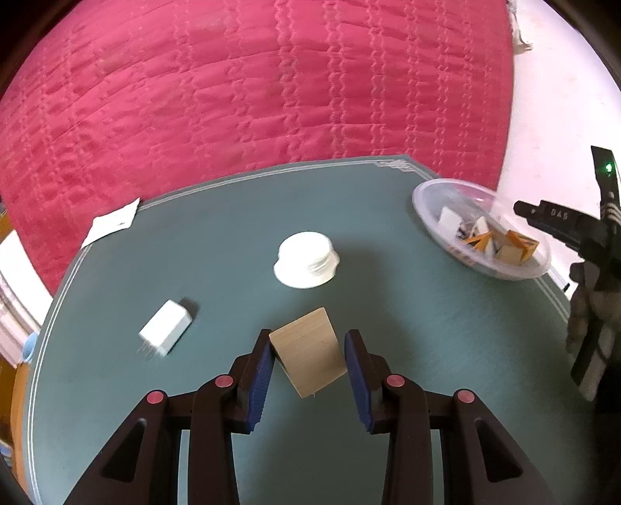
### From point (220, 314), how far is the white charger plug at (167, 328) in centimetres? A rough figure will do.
The distance is about 5 cm.

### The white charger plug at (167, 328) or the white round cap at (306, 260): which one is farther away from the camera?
The more distant is the white round cap.

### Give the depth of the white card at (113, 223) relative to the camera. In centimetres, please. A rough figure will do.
36 cm, roughly.

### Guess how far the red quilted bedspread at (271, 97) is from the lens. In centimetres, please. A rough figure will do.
Close to 38 cm.

